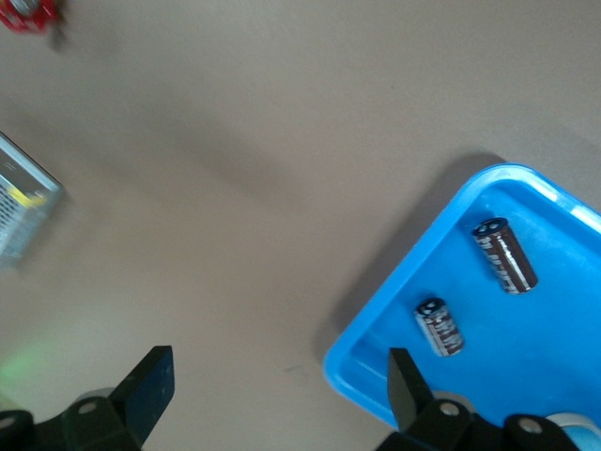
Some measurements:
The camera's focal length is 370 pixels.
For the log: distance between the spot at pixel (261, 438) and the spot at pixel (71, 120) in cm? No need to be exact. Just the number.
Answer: 40
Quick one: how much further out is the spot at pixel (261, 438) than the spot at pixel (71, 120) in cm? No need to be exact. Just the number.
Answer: 9
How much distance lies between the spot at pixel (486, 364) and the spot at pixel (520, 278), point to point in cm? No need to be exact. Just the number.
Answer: 11
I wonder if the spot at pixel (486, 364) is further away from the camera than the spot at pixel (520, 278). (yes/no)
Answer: yes
